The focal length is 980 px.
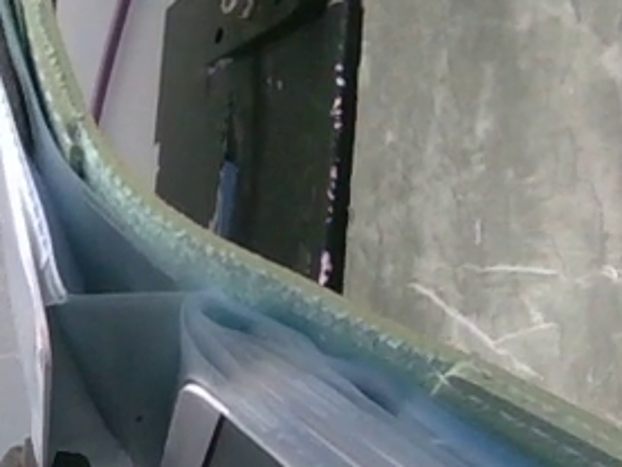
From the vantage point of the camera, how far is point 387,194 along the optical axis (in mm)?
309

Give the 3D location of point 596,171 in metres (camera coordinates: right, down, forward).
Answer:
(0.063, -0.013, 0.249)

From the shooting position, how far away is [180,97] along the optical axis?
425 millimetres

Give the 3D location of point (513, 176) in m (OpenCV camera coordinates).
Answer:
(0.049, -0.014, 0.270)

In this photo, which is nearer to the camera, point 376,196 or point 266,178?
point 376,196

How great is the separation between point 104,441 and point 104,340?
16mm

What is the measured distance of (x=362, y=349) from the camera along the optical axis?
0.103 meters

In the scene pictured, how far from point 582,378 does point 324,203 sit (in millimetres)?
117

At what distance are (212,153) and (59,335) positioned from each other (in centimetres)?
28.0

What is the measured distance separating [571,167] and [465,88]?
4.7 cm

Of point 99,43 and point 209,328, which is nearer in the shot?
point 209,328

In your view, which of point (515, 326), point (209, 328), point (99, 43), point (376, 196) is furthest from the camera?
point (99, 43)

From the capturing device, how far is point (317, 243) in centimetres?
32.9

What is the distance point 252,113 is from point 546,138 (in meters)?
0.142

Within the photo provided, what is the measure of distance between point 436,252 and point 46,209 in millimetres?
177

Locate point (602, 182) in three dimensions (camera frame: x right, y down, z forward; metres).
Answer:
(0.065, -0.011, 0.248)

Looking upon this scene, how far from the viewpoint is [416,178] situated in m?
0.300

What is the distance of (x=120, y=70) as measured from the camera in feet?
1.608

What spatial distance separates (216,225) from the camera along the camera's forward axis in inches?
14.73

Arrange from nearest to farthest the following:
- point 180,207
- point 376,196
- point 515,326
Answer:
point 515,326 < point 376,196 < point 180,207

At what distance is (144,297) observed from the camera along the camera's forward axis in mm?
116

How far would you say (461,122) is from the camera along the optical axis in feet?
0.954

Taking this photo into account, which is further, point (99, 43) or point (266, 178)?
point (99, 43)
